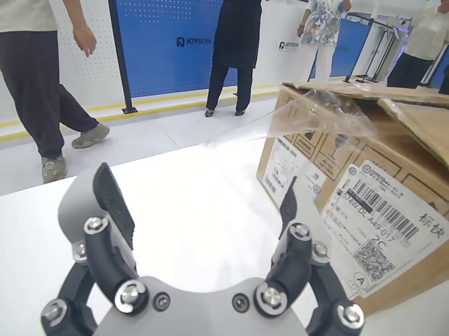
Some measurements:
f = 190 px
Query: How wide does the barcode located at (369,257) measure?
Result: 27 millimeters, roughly.
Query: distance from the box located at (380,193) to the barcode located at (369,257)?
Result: Around 61 millimeters.
